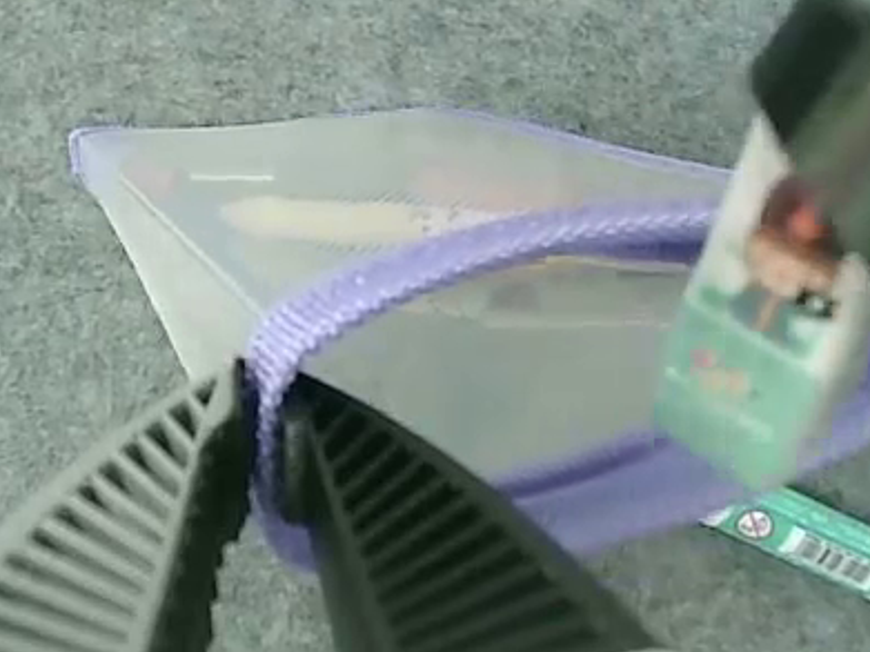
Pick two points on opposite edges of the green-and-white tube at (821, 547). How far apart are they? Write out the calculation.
Real span: about 1.9 cm
Edge pixels: (810, 572), (838, 511)
Span in the image = sqrt((838 - 810)^2 + (572 - 511)^2) = 67 px
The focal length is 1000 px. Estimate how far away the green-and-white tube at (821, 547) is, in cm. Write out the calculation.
Distance from the camera = focal length * real span / span in the image = 1000 * 1.9 / 67 = 28.4 cm
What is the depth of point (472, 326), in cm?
29.7
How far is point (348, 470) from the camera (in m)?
0.112
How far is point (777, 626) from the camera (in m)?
0.290
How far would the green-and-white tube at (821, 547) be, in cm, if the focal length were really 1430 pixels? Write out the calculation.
Distance from the camera = focal length * real span / span in the image = 1430 * 1.9 / 67 = 40.6 cm
